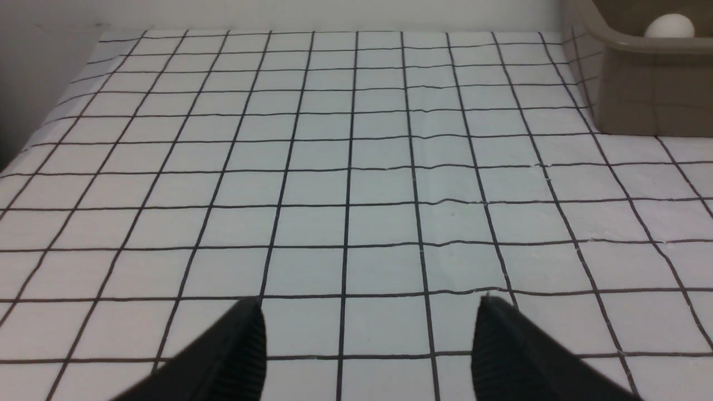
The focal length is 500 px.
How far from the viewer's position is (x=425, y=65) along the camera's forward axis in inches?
19.93

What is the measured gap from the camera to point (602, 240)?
32.0 cm

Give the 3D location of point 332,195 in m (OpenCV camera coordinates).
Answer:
(-0.019, -0.009, 0.361)

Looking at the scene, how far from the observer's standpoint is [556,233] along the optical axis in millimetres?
326

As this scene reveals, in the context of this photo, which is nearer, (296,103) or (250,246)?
(250,246)

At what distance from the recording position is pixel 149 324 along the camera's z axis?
11.04 inches

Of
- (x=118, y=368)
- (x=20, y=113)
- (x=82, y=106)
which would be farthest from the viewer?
(x=20, y=113)

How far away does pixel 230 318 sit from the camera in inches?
3.97

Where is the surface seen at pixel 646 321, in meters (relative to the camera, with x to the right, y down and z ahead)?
(0.157, 0.062, 0.275)

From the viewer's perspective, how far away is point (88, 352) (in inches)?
10.53

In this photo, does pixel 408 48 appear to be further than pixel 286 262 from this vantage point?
Yes

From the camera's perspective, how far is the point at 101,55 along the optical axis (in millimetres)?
543

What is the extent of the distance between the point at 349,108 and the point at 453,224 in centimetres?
16.8

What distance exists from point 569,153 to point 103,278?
0.34 meters

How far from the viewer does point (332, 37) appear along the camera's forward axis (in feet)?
1.83

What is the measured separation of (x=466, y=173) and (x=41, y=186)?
315 mm

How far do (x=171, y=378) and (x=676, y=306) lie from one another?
290 mm

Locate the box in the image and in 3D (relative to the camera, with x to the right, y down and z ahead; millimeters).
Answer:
[640,88], at (200, -84, 359)
